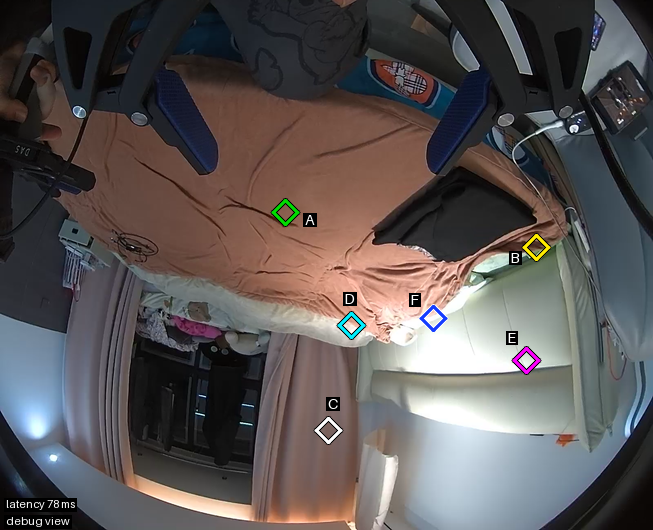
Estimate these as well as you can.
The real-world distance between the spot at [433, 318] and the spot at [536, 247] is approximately 56.1 cm.
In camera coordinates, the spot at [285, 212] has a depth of 59.4 cm.
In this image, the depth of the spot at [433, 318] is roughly 96.8 cm.
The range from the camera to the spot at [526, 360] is 58.4 cm.
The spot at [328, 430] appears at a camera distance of 149.3 cm.
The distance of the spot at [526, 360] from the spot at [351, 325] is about 88.7 cm.
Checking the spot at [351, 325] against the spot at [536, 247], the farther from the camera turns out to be the spot at [351, 325].
